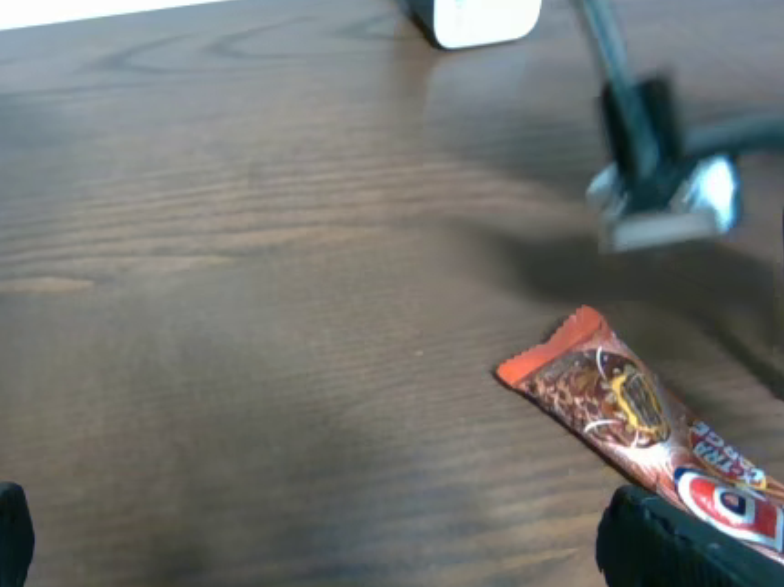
the orange-red snack wrapper at <580, 372> lateral offset from the fingertips:
0.115 m to the right
the orange-red snack wrapper at <580, 372> depth along approach from the fingertips:
0.143 m
